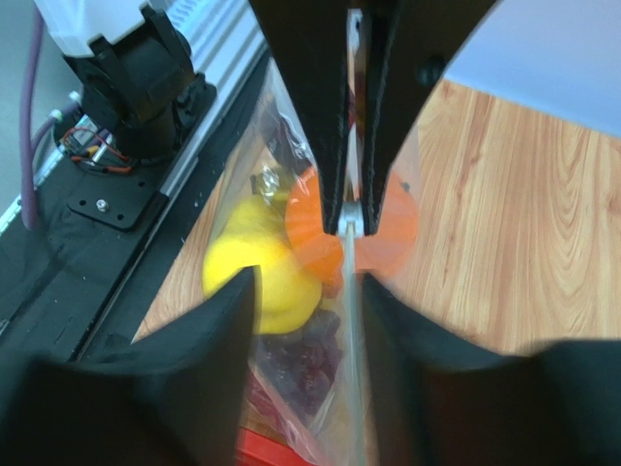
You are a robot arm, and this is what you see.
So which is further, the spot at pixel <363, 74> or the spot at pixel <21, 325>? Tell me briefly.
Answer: Farther: the spot at pixel <21, 325>
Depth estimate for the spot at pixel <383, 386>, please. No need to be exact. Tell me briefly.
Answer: Close to 9 cm.
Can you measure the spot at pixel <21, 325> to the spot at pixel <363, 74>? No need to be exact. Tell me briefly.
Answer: It comes to 37 cm.
